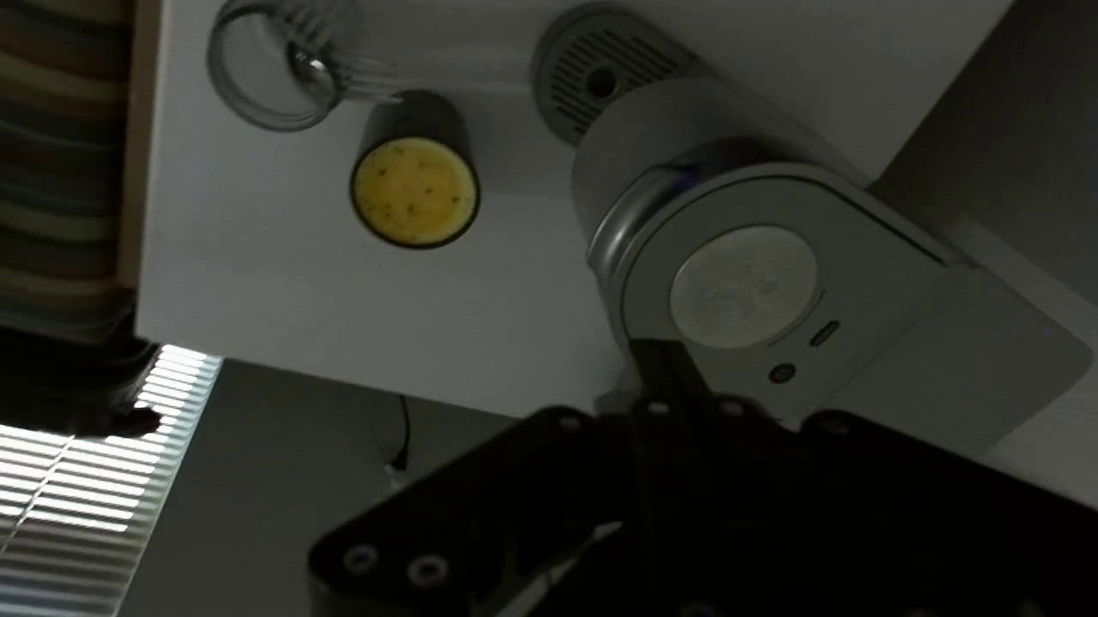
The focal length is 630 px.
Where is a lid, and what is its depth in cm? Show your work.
Location: (742, 284)
Edges: (670, 311), (817, 265)
Apparent span = √((817 − 670)² + (311 − 265)²) = 154 px
Actual span ≈ 6.3 cm
Depth = focal length × actual span / apparent span = 630 × 6.3 / 154 = 25.8 cm
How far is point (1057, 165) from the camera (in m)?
0.672
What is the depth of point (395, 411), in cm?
122.7
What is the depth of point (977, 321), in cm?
31.5
